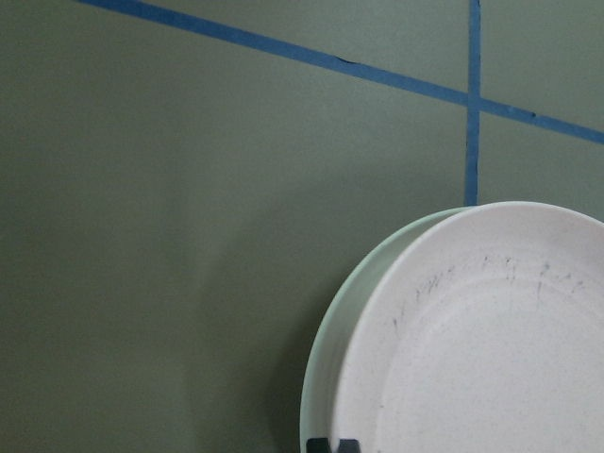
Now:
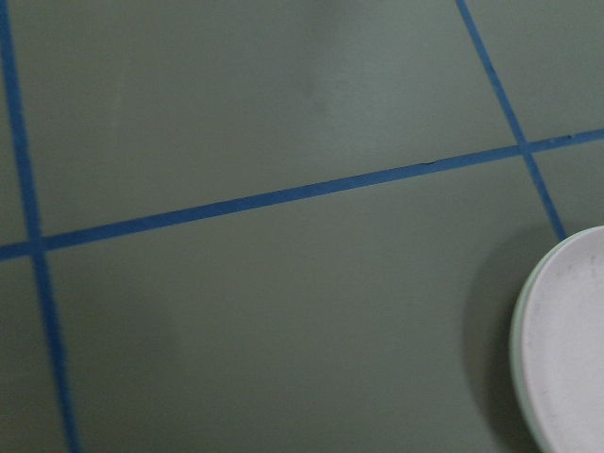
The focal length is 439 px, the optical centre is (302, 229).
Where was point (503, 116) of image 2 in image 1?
[465, 55]
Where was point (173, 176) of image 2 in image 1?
out of view
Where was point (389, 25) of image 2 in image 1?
out of view
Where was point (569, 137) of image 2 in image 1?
[532, 115]
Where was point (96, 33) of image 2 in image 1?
out of view
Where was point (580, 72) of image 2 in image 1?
[577, 53]
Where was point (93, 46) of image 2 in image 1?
out of view
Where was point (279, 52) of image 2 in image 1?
out of view
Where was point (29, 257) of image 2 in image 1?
out of view
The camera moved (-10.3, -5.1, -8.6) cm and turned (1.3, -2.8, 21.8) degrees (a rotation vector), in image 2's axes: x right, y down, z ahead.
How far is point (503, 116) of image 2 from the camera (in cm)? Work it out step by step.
Same point in image 1: (465, 55)
Lens distortion: small
Corrected for the turn = (465, 55) rotated by (-1.3, 2.8, -21.8) degrees = (412, 11)
Shift in y = 11 - 116 = -105 px
Pixels from centre = 11 - 229 = -218 px
Depth = (focal length * move down - pixels from centre * move ahead) / shift = (439 * (-5.1) - (-218) * (-8.6)) / (-105) = (-2238.9 - 1874.8) / (-105) = -4113.7 / (-105) = 39.2 cm
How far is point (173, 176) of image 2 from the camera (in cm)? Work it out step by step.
Same point in image 1: out of view, so can't triangulate
Estimated depth ≈ 32.4 cm
